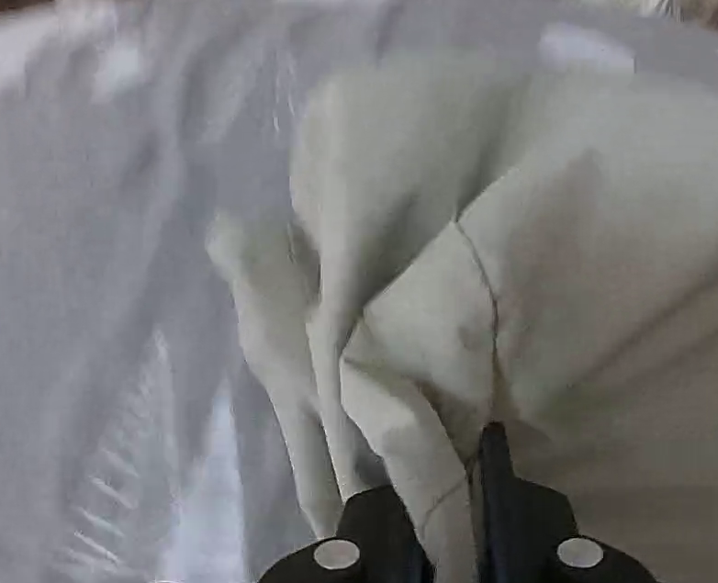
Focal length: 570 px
(1) Between the spot at [480, 69] and the spot at [535, 175], which is at greater depth?
Solution: spot at [480, 69]
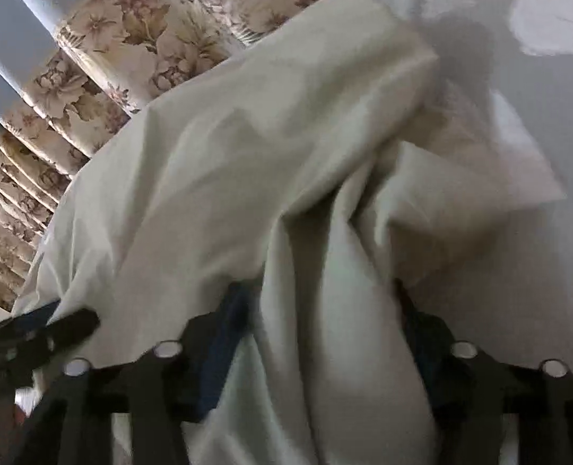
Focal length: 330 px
(2) Between the spot at [438, 212] and the spot at [470, 38], which is at greater depth?
Solution: spot at [470, 38]
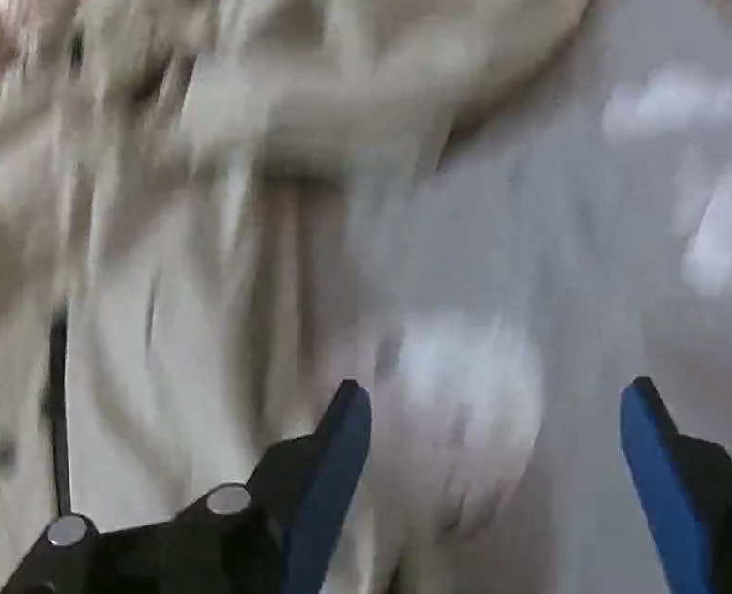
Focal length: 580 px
(3) Between the spot at [215, 218] and the spot at [336, 463], which is at greater depth?
Solution: spot at [215, 218]
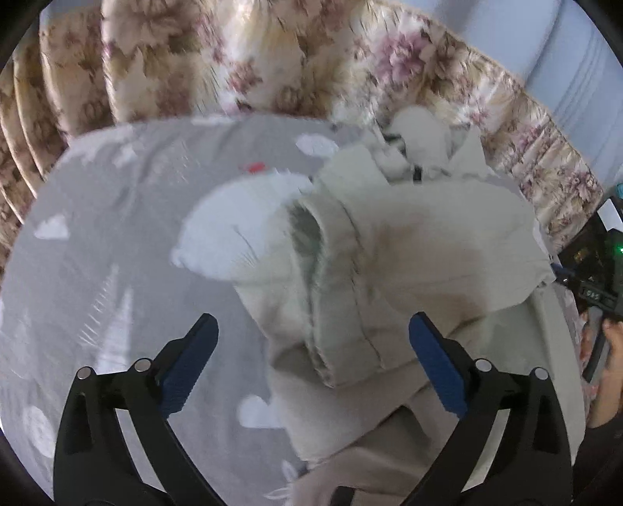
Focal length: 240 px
(4) Between the spot at [261, 217] and the spot at [253, 141], which is at greater depth?
Solution: spot at [253, 141]
